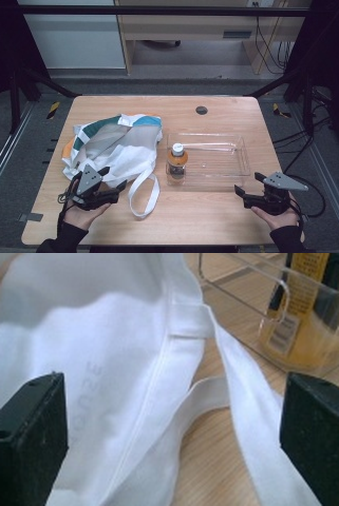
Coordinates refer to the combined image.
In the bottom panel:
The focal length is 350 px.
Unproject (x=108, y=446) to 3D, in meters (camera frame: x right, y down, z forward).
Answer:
(-0.034, 0.037, 0.193)

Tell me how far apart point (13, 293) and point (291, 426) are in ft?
0.66

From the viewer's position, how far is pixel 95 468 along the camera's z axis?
0.19m

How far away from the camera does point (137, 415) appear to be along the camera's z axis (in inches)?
8.10

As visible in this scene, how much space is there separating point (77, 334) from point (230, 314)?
0.16 metres

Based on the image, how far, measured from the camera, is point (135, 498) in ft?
0.60

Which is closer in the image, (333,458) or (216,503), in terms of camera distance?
(333,458)

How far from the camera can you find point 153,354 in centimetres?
23.2

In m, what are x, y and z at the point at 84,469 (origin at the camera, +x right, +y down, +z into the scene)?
(-0.046, 0.049, 0.185)

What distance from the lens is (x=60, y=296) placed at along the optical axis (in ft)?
0.75

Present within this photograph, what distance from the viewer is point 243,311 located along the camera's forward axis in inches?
12.89

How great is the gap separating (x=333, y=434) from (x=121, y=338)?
0.16 metres

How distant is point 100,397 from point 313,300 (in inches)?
5.63

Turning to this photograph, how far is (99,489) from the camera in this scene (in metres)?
0.18

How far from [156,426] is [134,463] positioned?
2.6 cm

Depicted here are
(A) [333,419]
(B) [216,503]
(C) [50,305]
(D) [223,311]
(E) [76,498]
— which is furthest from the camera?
(D) [223,311]

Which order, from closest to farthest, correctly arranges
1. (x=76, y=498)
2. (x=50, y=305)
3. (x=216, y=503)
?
1. (x=76, y=498)
2. (x=216, y=503)
3. (x=50, y=305)

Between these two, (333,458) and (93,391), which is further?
(93,391)

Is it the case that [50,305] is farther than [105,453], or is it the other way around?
[50,305]

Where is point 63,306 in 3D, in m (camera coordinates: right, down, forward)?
(-0.070, -0.048, 0.224)

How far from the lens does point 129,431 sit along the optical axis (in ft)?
0.66

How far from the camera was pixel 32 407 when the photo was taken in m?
0.08

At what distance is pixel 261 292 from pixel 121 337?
18.5 centimetres
